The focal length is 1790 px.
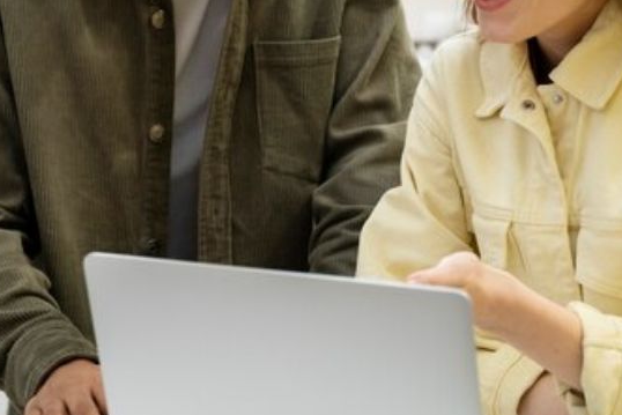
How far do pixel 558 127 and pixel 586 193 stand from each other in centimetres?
7

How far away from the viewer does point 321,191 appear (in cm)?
193

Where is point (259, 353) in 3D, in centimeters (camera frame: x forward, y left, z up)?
(124, 4, -10)

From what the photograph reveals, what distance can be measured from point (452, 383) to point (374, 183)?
730mm

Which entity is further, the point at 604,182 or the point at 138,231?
the point at 138,231

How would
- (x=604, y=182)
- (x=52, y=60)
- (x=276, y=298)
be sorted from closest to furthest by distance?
(x=276, y=298) → (x=604, y=182) → (x=52, y=60)

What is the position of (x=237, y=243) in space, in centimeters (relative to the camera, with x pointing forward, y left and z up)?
(196, 8, -4)

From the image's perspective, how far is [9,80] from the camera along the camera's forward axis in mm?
1878

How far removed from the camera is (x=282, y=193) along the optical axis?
6.40 feet

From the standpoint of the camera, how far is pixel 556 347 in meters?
1.34

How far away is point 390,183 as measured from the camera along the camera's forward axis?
6.21 feet

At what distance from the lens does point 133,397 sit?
1.33m

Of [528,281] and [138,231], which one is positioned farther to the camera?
[138,231]

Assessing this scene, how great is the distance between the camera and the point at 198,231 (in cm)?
195

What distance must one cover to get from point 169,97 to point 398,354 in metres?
0.79

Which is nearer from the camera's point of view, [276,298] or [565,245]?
[276,298]

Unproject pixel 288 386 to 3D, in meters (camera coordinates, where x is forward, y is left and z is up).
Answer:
(1.24, 0.02, -0.12)

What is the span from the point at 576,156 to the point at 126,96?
0.61m

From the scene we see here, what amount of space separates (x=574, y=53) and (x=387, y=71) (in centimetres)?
55

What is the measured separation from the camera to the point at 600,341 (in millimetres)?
1349

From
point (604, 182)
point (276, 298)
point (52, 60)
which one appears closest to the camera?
point (276, 298)

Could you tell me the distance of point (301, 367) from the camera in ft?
4.02

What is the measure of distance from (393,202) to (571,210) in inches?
7.6
